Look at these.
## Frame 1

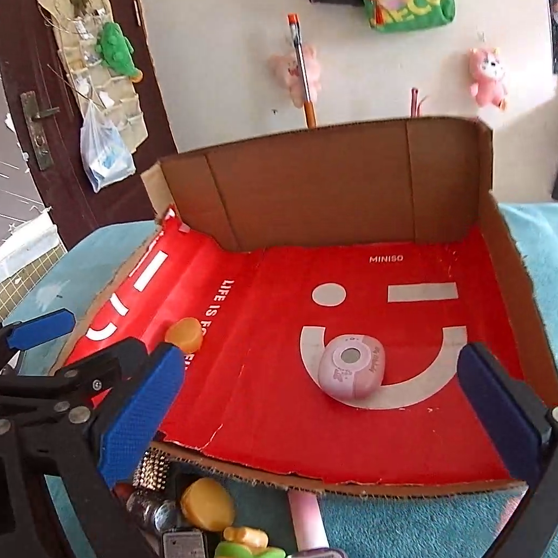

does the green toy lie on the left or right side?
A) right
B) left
B) left
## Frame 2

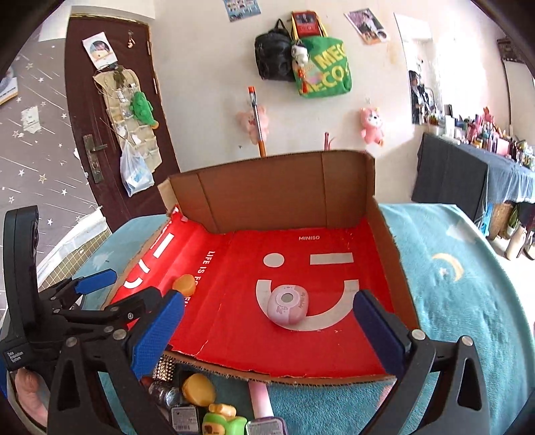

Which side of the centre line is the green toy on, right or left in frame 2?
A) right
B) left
B) left
